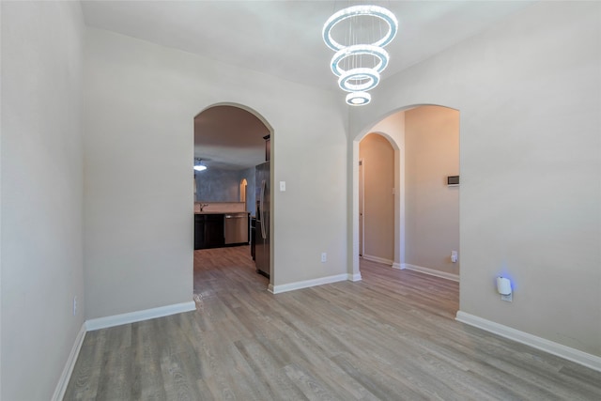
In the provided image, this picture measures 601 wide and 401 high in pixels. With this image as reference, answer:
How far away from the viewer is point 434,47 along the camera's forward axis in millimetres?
2930

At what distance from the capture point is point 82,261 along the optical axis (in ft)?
8.10

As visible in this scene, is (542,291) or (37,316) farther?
(542,291)

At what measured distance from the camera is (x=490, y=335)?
247 cm

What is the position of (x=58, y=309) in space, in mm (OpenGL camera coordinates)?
(-1497, -674, -1702)

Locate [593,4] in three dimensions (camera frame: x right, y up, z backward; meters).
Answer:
(2.14, 1.43, -2.01)

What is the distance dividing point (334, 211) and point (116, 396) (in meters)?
3.14

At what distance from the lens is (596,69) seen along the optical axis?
2006 mm

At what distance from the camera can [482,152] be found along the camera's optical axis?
2646 millimetres

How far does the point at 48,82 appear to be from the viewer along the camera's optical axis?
1.53 m

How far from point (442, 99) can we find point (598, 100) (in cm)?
123

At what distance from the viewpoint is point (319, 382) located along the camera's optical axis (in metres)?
1.83

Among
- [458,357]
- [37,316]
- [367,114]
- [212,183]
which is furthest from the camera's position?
[212,183]

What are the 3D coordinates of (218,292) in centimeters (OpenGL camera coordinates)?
(-108, -121, -361)

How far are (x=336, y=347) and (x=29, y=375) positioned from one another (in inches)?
74.1

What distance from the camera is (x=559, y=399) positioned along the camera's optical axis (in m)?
1.66

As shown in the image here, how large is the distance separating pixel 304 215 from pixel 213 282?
5.59ft

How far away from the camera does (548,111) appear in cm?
223

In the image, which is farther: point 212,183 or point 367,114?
point 212,183

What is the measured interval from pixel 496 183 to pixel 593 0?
1448 mm

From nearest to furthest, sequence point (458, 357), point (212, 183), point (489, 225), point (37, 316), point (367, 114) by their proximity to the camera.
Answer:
point (37, 316) < point (458, 357) < point (489, 225) < point (367, 114) < point (212, 183)

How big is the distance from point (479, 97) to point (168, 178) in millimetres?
3251

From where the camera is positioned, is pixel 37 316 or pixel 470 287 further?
pixel 470 287
